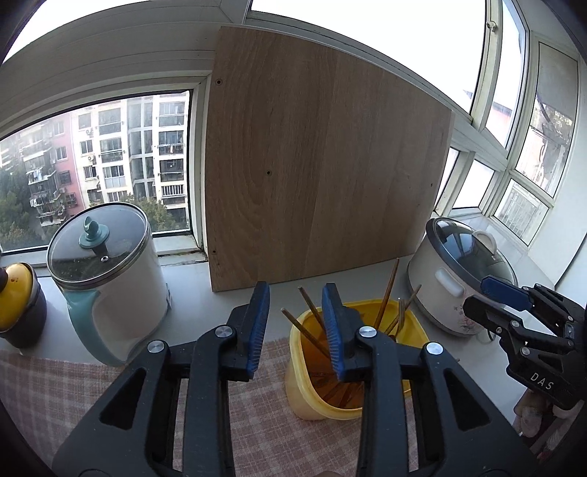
Estimate the distance from the camera to the spot at pixel (339, 134). (in m) No need to be exact. Answer: 0.32 m
depth from camera for the spot at pixel (287, 244)
(in m) No need to be exact. Answer: 0.38 m
Need the closer of the spot at pixel (314, 58) and the spot at pixel (367, 217) to the camera. Answer: the spot at pixel (314, 58)
Compute the norm of the vector from the spot at pixel (339, 134) to the spot at pixel (287, 244). (in m) No need to be exact. Answer: 0.20 m
How much is the distance from the spot at pixel (314, 58) to the spot at pixel (367, 217)? (in m) No need to be exact. Answer: 0.31 m
Who is nearer to the camera, the spot at pixel (172, 256) or the spot at pixel (249, 199)? Answer: the spot at pixel (249, 199)
From this vantage point, how far off is the spot at pixel (153, 232)? (in m) No need to be exact. Answer: 0.41 m
The spot at pixel (249, 199) and the spot at pixel (153, 232): distance? (in m) No need to be exact. Answer: 0.25 m
